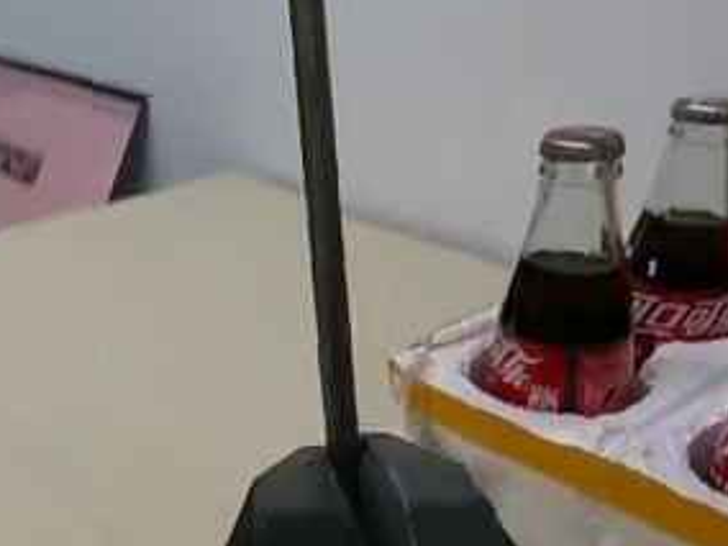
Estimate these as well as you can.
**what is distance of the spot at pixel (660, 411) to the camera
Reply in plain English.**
The camera depth at the spot at pixel (660, 411) is 36.4 cm.

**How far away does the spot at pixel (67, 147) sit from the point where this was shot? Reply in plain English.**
From the look of it, the spot at pixel (67, 147) is 110.4 cm from the camera.

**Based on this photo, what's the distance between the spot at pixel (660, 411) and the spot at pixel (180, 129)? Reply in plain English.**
From the spot at pixel (660, 411) to the spot at pixel (180, 129) it is 74.8 cm.

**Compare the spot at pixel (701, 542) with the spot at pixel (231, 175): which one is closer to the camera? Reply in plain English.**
Of the spot at pixel (701, 542) and the spot at pixel (231, 175), the shallower in depth is the spot at pixel (701, 542).

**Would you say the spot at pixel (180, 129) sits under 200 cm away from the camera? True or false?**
true

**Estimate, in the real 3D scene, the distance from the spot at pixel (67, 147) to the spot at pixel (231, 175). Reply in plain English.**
Going straight from the spot at pixel (67, 147) to the spot at pixel (231, 175) covers 25.2 cm.

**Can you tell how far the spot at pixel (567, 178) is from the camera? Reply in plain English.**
The picture puts the spot at pixel (567, 178) at a depth of 37.2 cm.

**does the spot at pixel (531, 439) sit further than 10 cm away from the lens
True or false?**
true

